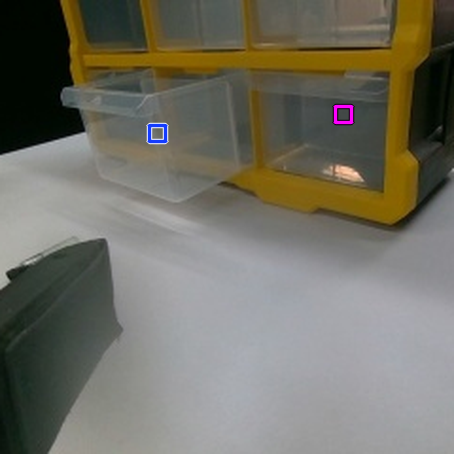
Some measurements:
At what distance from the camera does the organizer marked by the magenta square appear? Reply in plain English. The estimated depth of the organizer marked by the magenta square from the camera is 11.4 in.
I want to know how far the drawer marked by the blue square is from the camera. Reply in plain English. Looking through the camera, the drawer marked by the blue square is about 11.0 in away.
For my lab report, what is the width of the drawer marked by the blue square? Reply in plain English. For the drawer marked by the blue square, the width is 5.1 in.
